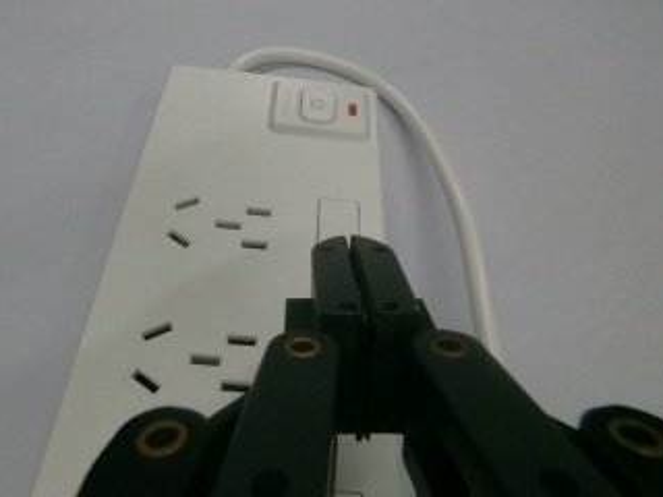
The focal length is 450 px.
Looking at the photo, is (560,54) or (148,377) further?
(560,54)

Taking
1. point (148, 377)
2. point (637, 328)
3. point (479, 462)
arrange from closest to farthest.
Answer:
1. point (479, 462)
2. point (148, 377)
3. point (637, 328)

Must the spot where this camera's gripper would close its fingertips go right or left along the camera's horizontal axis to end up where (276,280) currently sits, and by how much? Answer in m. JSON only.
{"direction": "left", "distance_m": 0.019}

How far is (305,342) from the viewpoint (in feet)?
0.24

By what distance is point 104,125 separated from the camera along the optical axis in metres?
0.19

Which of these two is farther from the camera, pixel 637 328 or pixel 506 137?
pixel 506 137

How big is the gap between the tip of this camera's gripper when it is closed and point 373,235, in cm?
4.0

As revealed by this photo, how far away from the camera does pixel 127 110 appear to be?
19.3 cm

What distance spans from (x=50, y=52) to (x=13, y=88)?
2.8 centimetres

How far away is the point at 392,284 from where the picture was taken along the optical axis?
8.7 cm

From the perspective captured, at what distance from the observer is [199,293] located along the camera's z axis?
12.8 centimetres

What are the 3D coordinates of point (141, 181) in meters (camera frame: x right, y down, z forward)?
(-0.063, -0.022, 0.145)

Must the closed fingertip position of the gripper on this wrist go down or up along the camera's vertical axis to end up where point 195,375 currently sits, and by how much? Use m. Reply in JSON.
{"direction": "down", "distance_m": 0.026}

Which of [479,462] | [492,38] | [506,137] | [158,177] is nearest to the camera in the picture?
[479,462]

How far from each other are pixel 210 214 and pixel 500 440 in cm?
11.1

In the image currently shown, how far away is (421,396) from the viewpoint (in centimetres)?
7.1

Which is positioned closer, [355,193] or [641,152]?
[355,193]

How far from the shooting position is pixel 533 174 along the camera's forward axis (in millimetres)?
210

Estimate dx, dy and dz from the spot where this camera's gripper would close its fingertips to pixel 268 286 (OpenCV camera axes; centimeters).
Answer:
(-2.1, 0.4, 1.9)

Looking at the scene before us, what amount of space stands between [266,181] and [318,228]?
2.5 cm

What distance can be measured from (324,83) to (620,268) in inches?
5.59

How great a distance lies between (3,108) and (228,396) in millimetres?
166

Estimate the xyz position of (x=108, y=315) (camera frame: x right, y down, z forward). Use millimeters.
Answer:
(-62, 19, 120)

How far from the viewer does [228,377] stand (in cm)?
11.7

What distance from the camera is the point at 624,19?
0.30 m

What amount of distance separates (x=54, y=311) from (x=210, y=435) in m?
0.11

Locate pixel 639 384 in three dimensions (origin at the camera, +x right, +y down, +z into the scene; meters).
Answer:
(0.107, 0.047, 0.163)
